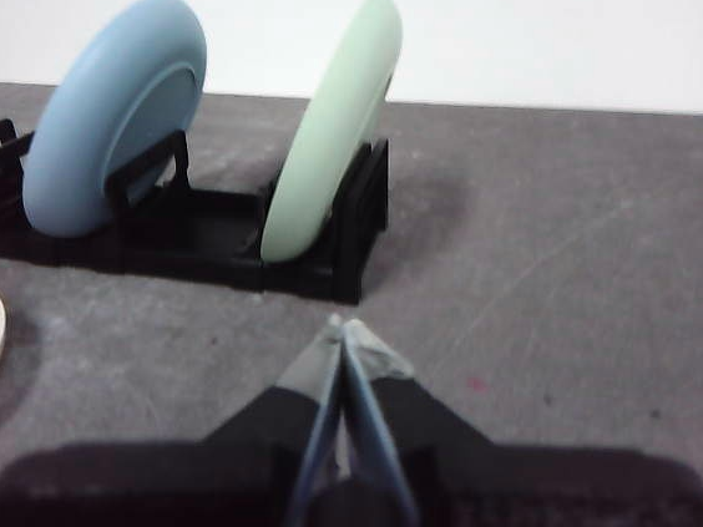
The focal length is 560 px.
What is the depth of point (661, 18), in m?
0.672
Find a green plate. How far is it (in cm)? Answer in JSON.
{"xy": [335, 116], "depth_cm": 29.7}
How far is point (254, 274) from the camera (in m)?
0.392
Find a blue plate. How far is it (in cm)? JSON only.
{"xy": [110, 116], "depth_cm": 34.8}
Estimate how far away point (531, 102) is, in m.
0.749
